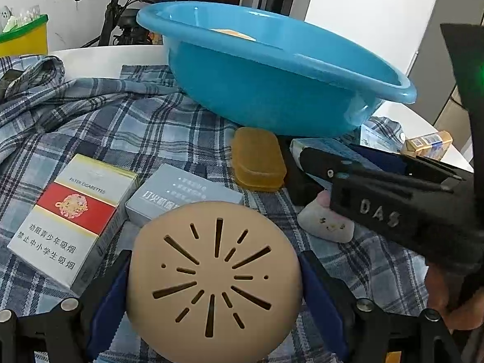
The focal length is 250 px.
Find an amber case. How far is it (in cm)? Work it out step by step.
Position in the image: (259, 159)
Opposite edges: (231, 160), (283, 159)
Apparent size = √((283 − 231)² + (160 − 159)²) = 52 px
Physical size ≈ 4.4 cm
Distance from the camera = focal length × physical size ÷ apparent size = 250 × 4.4 ÷ 52 = 21.2 cm
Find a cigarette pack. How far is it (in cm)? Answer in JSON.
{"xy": [74, 221], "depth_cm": 13.2}
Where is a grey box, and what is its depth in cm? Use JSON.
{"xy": [177, 192], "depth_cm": 16.3}
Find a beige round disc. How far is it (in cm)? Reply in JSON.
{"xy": [214, 291], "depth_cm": 9.6}
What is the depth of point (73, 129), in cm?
18.9
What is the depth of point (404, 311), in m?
0.14
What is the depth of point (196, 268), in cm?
10.2
